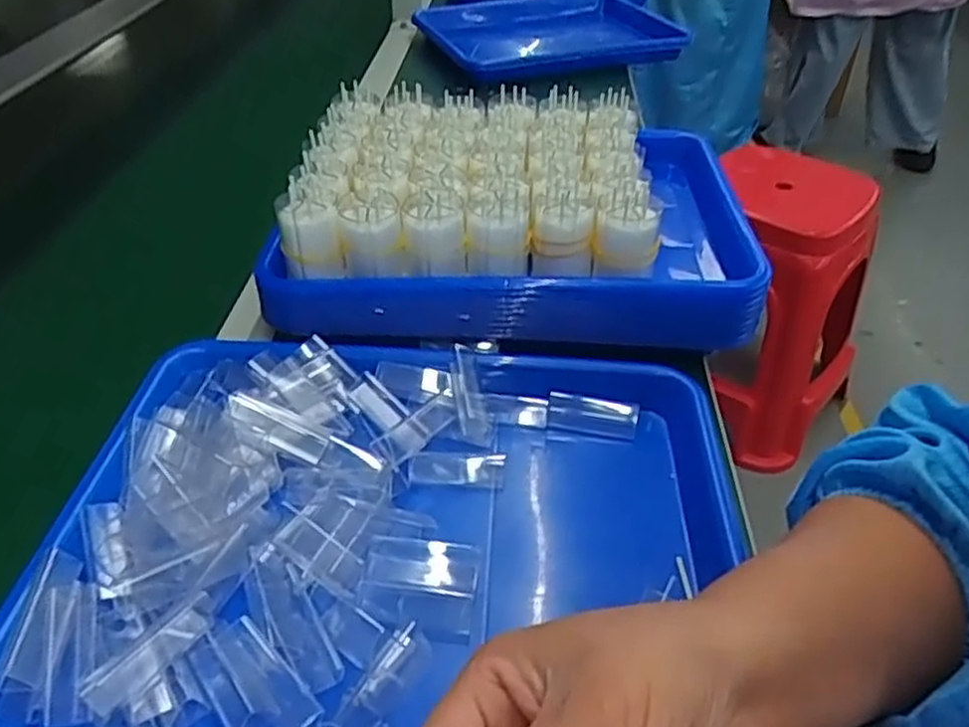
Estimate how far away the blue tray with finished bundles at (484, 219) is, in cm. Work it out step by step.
Opposite edges: (256, 261), (770, 280)
Actual size ≈ 39.0 cm
Apparent size = √((770 - 256)² + (280 - 261)²) = 514 px
Focal length ≈ 750 px
Depth = focal length · actual size / apparent size = 750 · 39.0 / 514 = 56.9 cm
